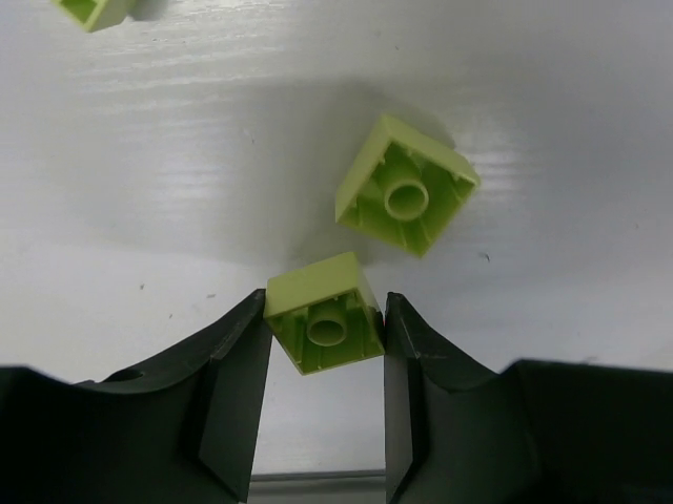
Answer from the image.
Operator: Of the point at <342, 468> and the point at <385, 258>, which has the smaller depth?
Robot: the point at <385, 258>
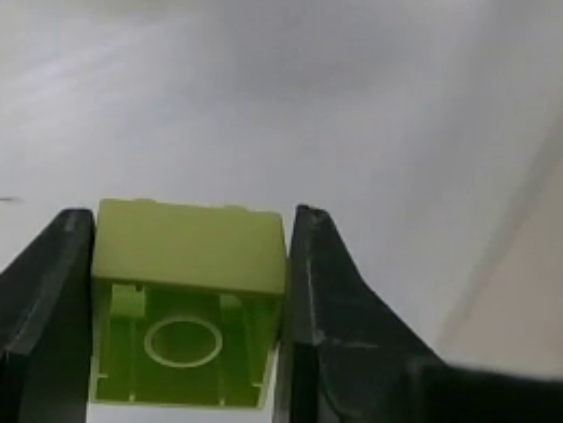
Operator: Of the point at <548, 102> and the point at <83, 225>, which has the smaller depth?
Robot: the point at <83, 225>
